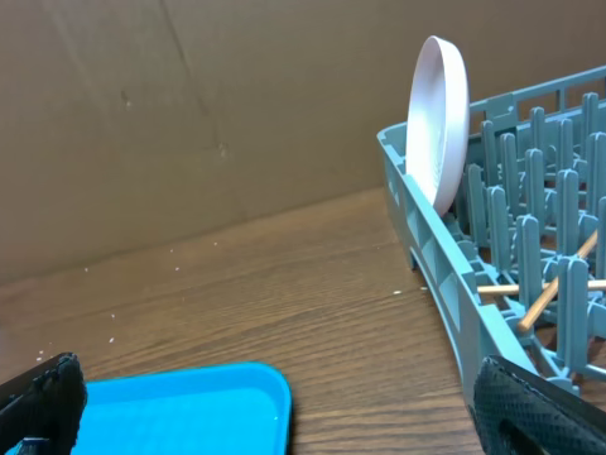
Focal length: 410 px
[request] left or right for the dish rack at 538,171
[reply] With the gripper as reference, the dish rack at 538,171 sits to the right.
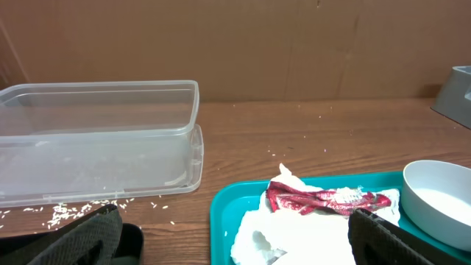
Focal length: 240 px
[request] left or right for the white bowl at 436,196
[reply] With the gripper as reference, the white bowl at 436,196 sits to the right.
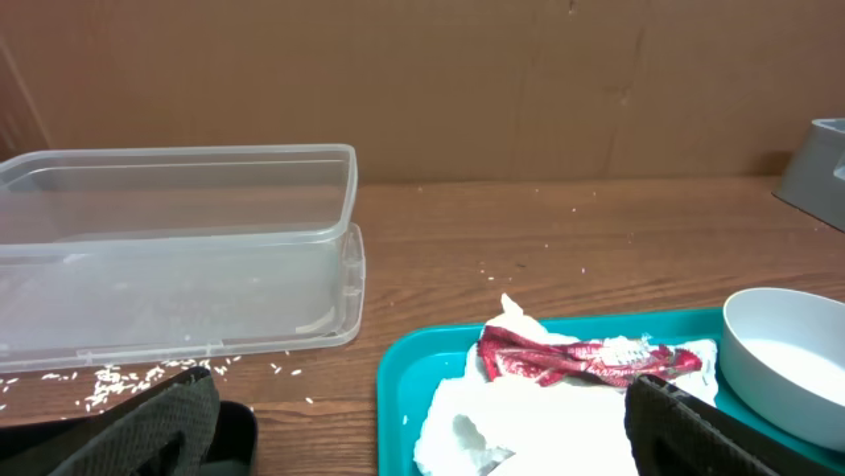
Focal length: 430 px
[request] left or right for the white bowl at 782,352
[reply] With the gripper as reference, the white bowl at 782,352 sits to the right.
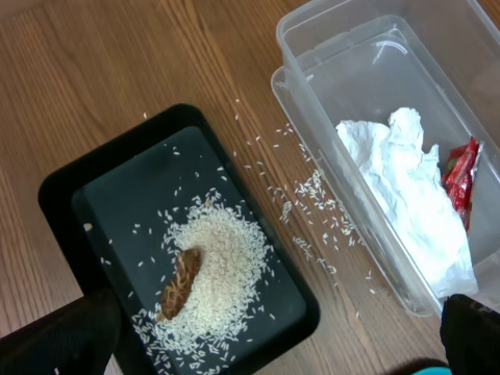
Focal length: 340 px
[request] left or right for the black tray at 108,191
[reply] With the gripper as reference, the black tray at 108,191 sits to the left.
